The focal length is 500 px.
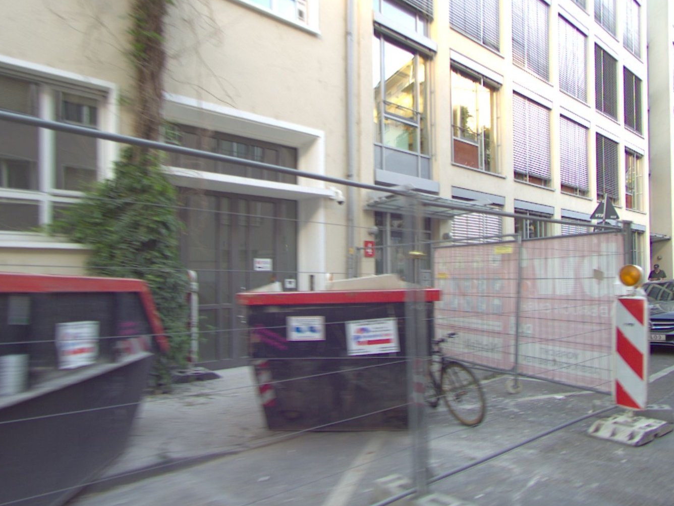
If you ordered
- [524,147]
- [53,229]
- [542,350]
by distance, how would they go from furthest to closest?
[524,147], [542,350], [53,229]

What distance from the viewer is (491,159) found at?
46.8 feet

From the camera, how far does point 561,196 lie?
16362mm

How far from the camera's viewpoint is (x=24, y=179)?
9775 mm

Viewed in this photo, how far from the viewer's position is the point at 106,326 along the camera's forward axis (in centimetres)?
375

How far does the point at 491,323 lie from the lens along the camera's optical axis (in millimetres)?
7529

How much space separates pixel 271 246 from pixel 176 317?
8.85ft

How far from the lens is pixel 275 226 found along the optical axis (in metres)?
8.91

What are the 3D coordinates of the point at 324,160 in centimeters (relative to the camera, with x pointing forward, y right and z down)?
(920, -25, -162)

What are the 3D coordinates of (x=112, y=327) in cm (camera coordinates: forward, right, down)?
(379, -176, 57)

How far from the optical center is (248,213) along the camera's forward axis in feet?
27.9

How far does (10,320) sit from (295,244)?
6.92m

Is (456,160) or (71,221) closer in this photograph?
(71,221)

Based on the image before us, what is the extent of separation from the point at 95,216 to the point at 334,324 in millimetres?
3642

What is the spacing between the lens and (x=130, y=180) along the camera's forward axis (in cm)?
630

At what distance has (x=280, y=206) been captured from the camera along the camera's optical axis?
29.7ft

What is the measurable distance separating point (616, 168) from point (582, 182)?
3.83m

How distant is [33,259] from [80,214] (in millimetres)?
782

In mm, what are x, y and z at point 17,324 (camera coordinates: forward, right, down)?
(2630, -1767, 384)

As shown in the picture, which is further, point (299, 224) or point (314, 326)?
point (299, 224)

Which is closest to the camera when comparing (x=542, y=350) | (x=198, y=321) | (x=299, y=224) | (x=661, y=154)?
(x=542, y=350)

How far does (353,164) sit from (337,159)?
1.45 feet
